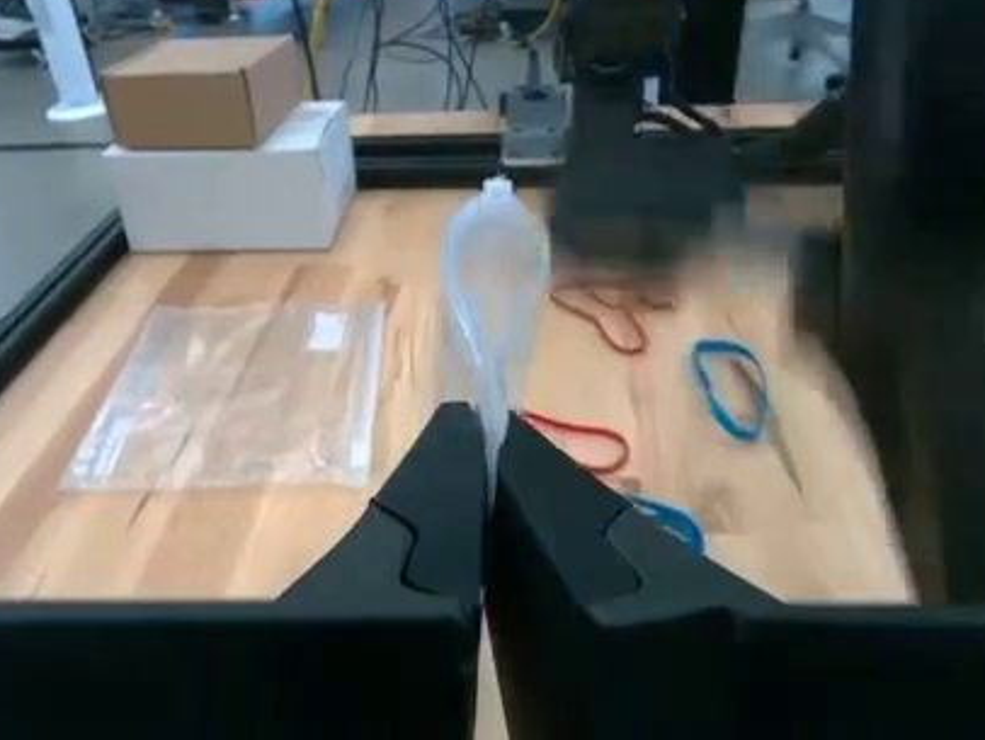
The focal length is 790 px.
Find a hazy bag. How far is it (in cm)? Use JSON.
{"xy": [241, 403], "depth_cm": 43.8}
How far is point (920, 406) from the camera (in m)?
0.152
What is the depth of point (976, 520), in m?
0.148
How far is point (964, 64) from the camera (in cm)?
14.9
